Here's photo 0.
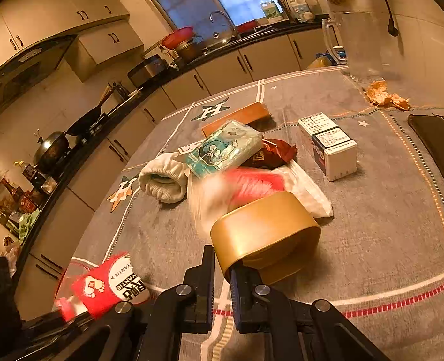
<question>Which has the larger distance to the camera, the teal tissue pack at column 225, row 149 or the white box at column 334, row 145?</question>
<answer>the teal tissue pack</answer>
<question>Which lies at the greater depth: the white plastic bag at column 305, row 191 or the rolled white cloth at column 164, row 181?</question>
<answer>the rolled white cloth</answer>
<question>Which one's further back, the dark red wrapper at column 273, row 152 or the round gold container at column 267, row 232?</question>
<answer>the dark red wrapper</answer>
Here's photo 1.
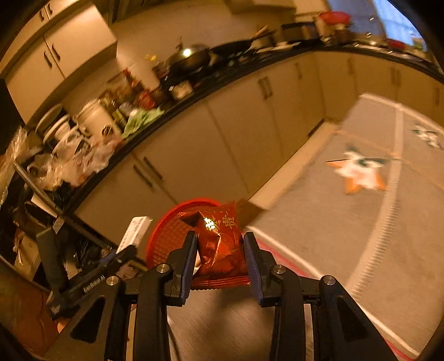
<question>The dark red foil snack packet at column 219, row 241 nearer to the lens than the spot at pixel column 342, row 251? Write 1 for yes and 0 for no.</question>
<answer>1</answer>
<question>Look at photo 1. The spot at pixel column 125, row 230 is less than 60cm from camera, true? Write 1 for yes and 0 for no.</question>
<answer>0</answer>
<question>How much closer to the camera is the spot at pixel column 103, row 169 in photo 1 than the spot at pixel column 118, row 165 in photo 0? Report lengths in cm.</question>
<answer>50.8cm</answer>
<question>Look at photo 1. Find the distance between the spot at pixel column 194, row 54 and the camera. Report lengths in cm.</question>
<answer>about 71.2cm</answer>
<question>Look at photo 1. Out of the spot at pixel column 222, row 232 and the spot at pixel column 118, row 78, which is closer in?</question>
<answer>the spot at pixel column 222, row 232</answer>
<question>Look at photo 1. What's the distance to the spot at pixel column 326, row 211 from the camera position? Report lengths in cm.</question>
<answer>about 17.3cm</answer>
